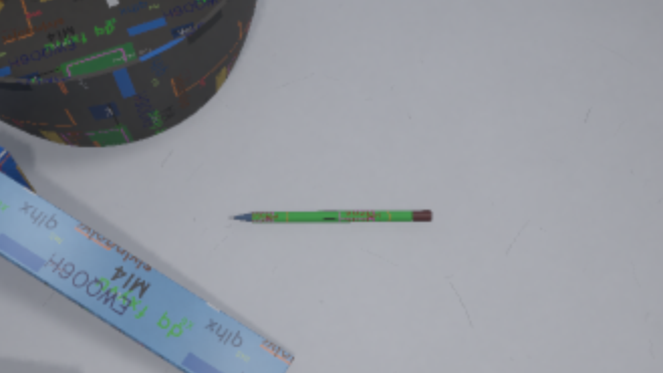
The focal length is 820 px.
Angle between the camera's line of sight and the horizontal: 59 deg
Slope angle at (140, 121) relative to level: 72 deg
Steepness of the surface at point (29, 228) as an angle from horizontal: 13 deg
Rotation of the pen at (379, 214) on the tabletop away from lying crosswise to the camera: 0 deg
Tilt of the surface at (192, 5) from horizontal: 0 deg
